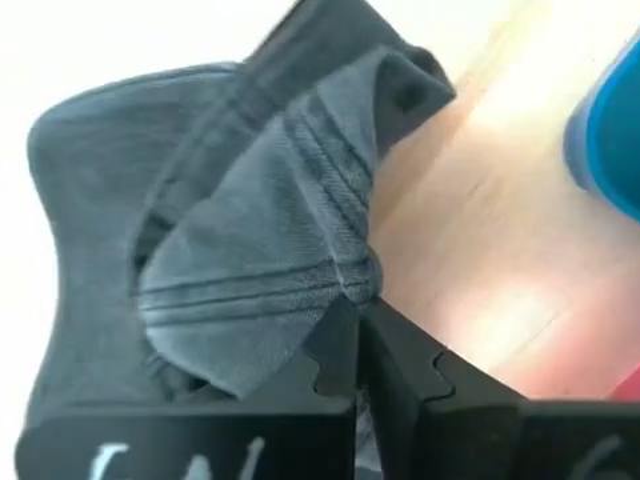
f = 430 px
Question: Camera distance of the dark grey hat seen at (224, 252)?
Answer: approximately 0.135 meters

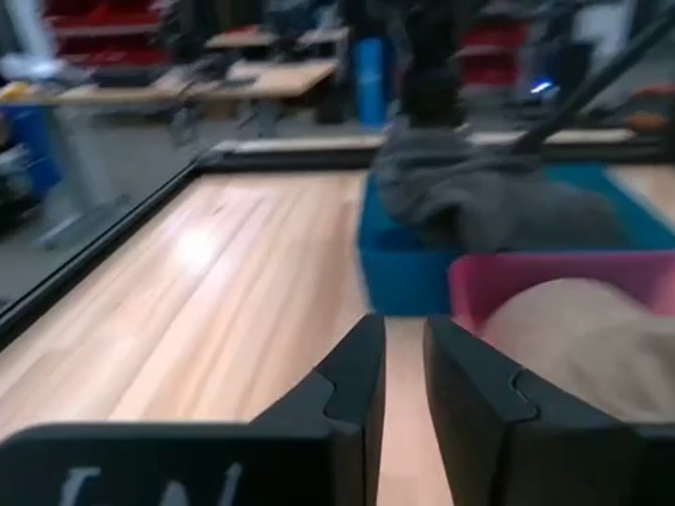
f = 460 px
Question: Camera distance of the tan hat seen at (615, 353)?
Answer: approximately 0.224 meters

